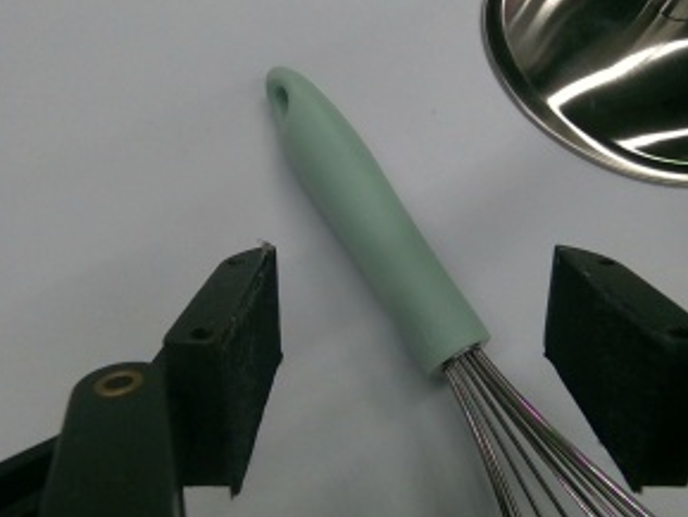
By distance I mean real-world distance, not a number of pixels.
Question: distance from point (384, 506) to point (601, 194)?
Answer: About 13.6 cm apart.

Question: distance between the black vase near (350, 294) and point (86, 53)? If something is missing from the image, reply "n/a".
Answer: n/a

Question: Find the mint-green handle. Give the pixel, then the depth in centimeters. If something is missing from the image, reply "n/a".
Answer: (379, 239), 15.9 cm

